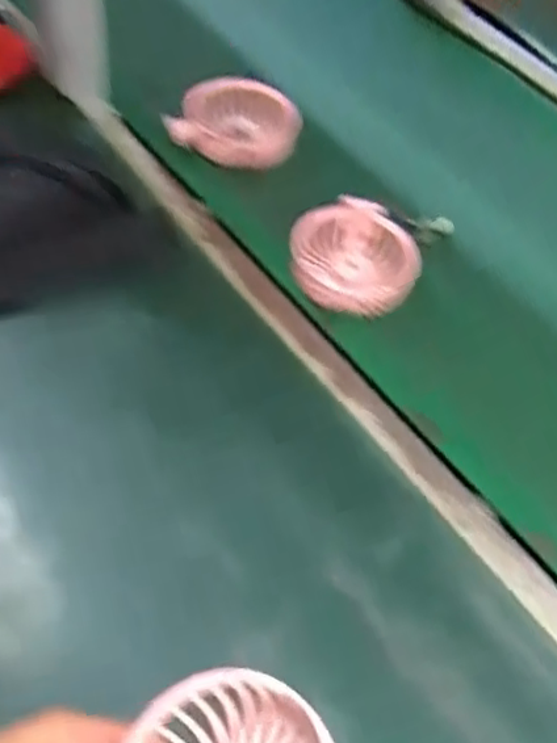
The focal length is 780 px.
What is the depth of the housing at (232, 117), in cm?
67.3
